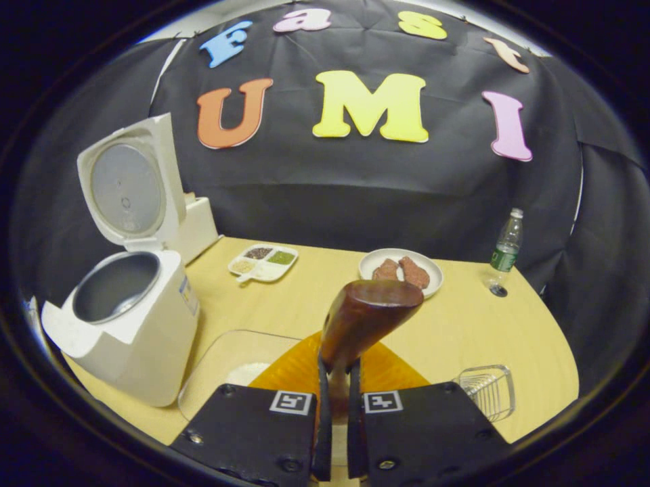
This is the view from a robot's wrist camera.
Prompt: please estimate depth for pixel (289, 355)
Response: The depth is 10.5 cm.

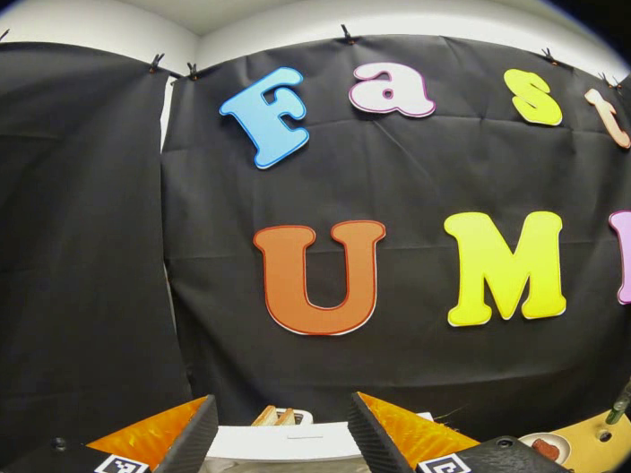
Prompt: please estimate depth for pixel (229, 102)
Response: The depth is 73.0 cm.

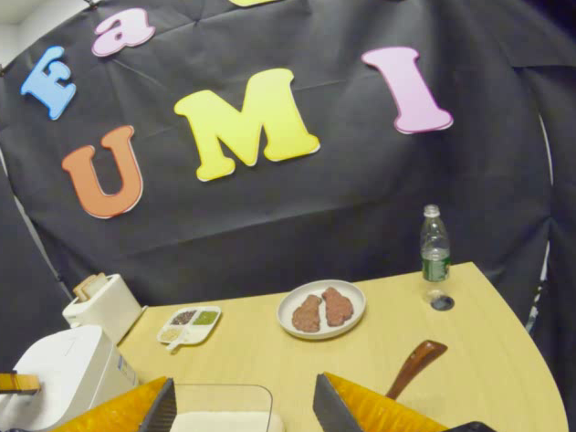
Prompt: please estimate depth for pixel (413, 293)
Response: The depth is 61.5 cm.

